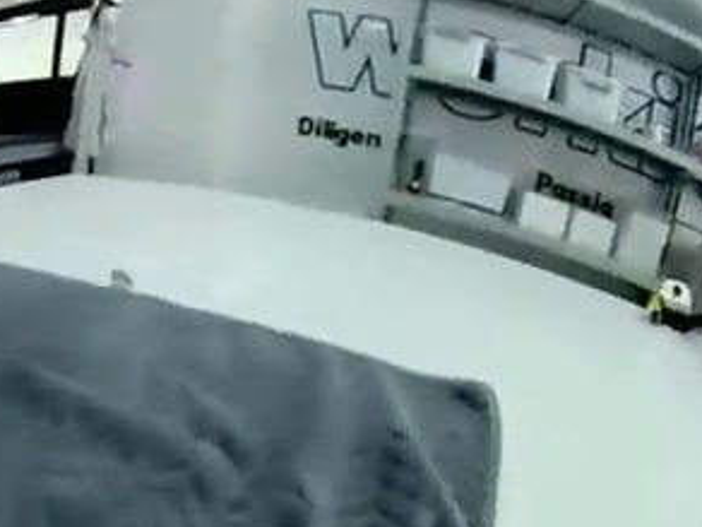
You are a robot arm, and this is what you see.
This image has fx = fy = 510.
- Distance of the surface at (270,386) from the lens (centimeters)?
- From the viewpoint of this photo, the surface at (270,386) is 33.0 centimeters away.
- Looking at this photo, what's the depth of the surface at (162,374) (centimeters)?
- The depth of the surface at (162,374) is 31.6 centimeters.
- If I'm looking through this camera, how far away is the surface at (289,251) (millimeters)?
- From where the picture was taken, the surface at (289,251) is about 720 millimeters away.
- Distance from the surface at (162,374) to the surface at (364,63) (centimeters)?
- The direct distance between the surface at (364,63) and the surface at (162,374) works out to 258.4 centimeters.
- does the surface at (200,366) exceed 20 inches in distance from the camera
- no
